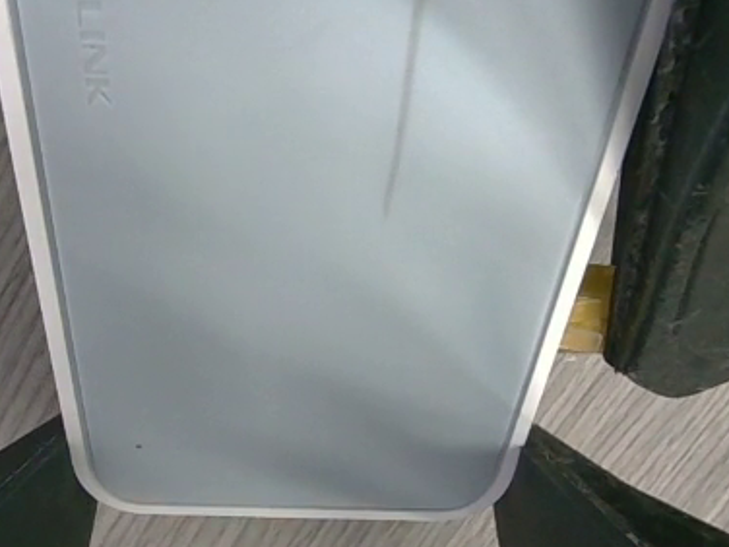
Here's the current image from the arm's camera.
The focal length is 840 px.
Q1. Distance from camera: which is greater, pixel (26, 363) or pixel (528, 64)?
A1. pixel (26, 363)

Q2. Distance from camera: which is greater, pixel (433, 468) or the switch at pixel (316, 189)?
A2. pixel (433, 468)

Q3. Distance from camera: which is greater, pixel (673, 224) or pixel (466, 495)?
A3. pixel (466, 495)

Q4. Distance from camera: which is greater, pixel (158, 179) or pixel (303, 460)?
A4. pixel (303, 460)

